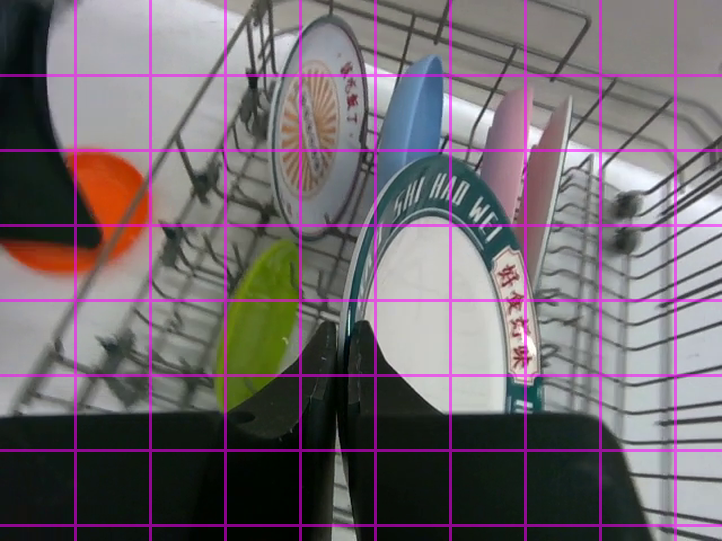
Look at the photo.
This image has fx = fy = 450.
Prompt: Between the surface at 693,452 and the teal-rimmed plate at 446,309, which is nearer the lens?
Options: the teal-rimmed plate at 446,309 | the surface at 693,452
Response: the teal-rimmed plate at 446,309

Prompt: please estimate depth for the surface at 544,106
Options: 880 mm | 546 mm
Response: 546 mm

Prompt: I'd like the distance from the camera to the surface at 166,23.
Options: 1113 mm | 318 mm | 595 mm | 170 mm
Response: 595 mm

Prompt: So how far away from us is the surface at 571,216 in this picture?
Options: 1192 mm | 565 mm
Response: 565 mm

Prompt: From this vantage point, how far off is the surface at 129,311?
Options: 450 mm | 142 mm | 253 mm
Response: 450 mm

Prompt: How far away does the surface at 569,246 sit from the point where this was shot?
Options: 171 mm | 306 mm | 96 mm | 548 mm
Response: 548 mm

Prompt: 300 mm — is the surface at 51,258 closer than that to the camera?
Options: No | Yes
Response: No

